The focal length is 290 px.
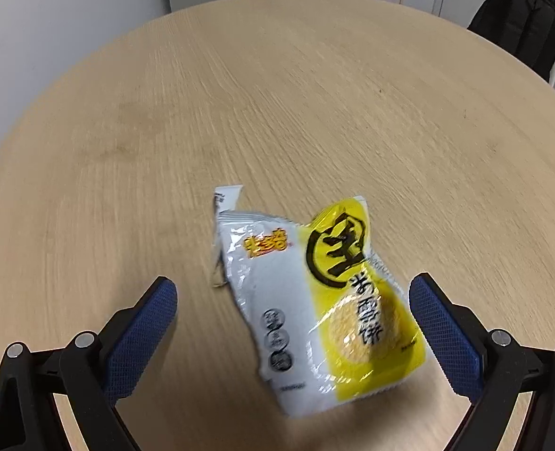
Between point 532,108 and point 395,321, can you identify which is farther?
point 532,108

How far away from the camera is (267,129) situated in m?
0.206

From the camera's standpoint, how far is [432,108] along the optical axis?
0.217 metres

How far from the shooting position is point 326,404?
106 mm

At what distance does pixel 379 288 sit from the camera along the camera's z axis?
12.6cm

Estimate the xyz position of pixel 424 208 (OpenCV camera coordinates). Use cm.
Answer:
(9.1, -0.9, 16.4)

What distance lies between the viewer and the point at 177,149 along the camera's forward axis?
0.658 feet

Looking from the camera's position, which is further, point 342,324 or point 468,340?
point 342,324

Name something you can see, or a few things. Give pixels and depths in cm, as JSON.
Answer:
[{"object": "yellow-white wrapper", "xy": [323, 302], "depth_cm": 12.3}, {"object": "round wooden table", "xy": [294, 104], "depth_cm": 22.1}]

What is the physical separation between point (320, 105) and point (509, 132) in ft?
0.615

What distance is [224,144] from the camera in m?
0.200

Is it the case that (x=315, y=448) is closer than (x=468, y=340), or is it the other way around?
(x=468, y=340)

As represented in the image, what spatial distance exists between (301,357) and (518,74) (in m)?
0.468

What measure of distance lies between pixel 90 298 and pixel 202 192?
9.8 cm

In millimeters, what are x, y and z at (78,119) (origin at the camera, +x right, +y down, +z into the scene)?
(-212, -105, 239)

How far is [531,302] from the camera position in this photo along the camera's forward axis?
4.86 inches

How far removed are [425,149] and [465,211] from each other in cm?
5.7

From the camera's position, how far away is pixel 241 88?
0.238 metres
